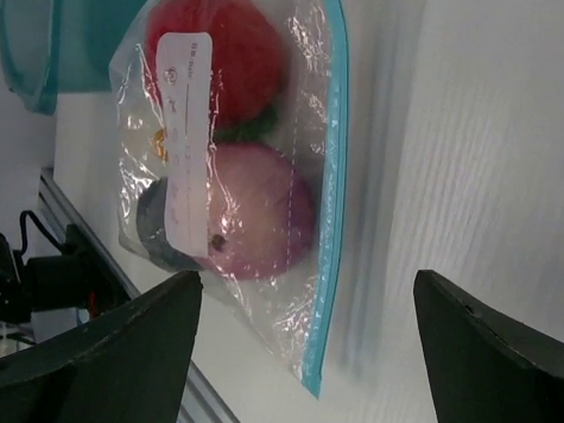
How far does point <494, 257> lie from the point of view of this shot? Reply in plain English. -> 174 millimeters.
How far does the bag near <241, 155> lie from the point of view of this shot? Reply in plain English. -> 225 millimeters.
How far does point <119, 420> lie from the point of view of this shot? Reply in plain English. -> 90 millimeters.
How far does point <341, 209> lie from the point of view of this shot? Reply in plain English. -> 212 millimeters.
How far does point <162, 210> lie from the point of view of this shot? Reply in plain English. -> 257 millimeters.
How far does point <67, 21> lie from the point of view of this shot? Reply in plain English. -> 380 millimeters.
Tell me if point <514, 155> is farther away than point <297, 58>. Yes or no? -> No
